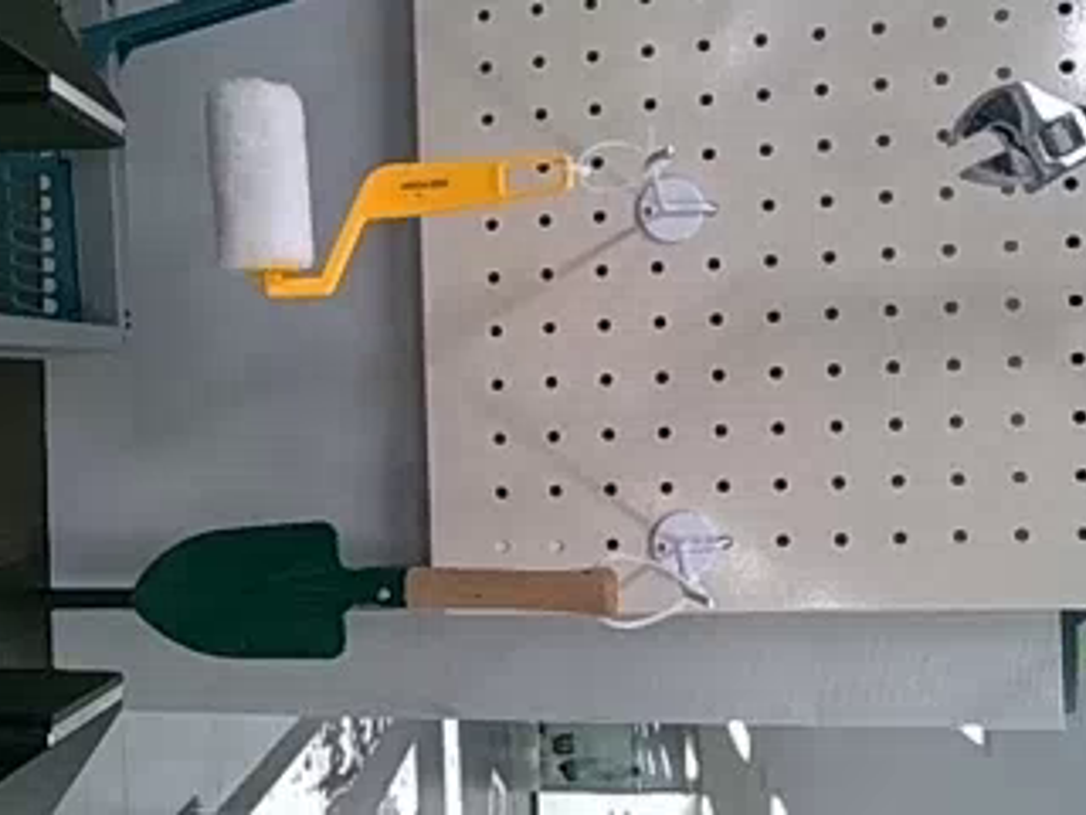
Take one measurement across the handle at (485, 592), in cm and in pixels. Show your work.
Real size ≈ 9.0 cm
Edges: (405, 592), (615, 592)
Apparent size = 615 - 405 = 210 px
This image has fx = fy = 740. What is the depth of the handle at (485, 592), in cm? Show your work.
Depth = focal length × real size / apparent size = 740 × 9.0 / 210 = 31.7 cm
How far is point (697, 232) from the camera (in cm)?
38.4
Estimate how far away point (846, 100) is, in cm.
37.4
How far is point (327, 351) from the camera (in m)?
0.444
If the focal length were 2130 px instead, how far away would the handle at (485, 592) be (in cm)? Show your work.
Depth = focal length × real size / apparent size = 2130 × 9.0 / 210 = 91.3 cm
